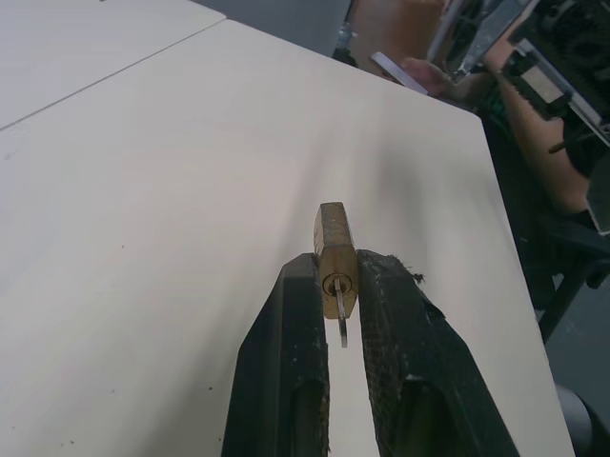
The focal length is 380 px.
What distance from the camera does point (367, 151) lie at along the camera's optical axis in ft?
1.290

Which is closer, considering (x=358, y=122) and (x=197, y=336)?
(x=197, y=336)

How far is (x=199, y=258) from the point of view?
228 millimetres

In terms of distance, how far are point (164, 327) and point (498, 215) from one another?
33.9 centimetres

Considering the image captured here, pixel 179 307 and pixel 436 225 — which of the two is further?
pixel 436 225

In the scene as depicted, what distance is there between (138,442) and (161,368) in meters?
0.032

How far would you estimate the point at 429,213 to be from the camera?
34.4cm

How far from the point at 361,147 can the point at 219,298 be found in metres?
0.248

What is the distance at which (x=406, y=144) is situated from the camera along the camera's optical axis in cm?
43.5

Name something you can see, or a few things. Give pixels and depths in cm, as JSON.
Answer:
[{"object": "padlock", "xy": [335, 258], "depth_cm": 9.5}, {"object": "key", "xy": [341, 319], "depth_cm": 9.8}]

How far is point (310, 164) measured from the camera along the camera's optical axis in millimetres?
345

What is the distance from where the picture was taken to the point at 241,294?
0.723 feet

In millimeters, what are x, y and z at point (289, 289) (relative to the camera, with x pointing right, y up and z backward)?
(-3, -12, -76)

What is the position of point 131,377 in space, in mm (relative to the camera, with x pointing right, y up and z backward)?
(-77, -65, -165)

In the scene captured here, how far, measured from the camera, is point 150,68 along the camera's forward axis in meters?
0.379

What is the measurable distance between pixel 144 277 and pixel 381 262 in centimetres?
16.0

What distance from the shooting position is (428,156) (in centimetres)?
43.0

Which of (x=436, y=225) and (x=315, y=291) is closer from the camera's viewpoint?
(x=315, y=291)
